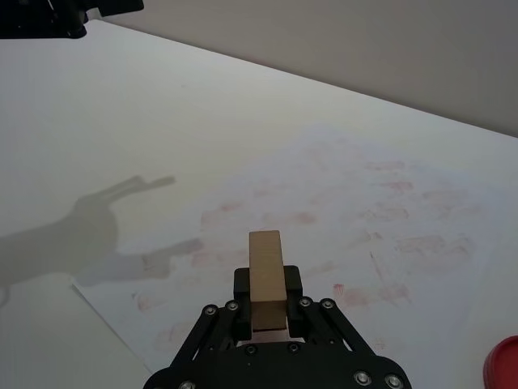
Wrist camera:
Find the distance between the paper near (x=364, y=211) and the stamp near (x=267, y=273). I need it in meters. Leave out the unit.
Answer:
0.135
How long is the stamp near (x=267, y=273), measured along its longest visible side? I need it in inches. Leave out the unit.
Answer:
2.1
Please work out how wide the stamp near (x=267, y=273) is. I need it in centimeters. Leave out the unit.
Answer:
1.8
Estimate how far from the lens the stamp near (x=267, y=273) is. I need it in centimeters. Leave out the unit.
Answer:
16.7
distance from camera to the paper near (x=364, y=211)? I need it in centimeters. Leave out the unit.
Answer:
26.8
